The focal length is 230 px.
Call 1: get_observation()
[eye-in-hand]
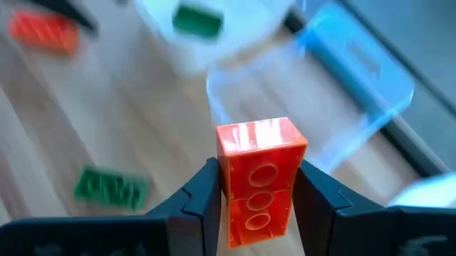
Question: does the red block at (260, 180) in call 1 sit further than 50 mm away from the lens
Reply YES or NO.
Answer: YES

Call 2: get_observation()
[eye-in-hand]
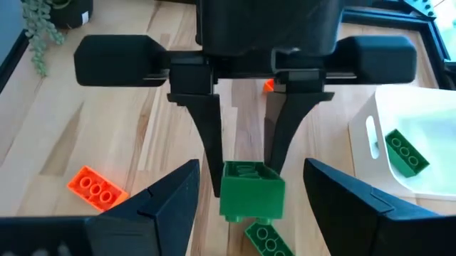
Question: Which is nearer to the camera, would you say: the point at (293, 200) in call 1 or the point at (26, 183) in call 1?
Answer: point at (293, 200) in call 1

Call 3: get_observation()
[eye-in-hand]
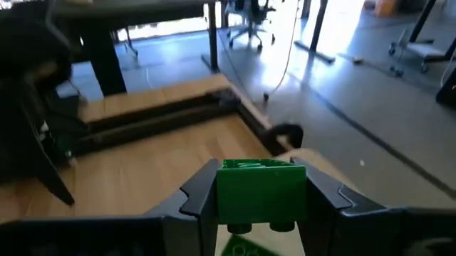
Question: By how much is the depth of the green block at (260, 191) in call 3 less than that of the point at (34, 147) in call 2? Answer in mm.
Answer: 235

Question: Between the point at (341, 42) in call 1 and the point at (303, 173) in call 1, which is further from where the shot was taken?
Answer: point at (341, 42) in call 1

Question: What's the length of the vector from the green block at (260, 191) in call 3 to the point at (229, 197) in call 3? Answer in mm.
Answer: 11

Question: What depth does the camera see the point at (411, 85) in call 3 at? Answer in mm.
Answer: 2498

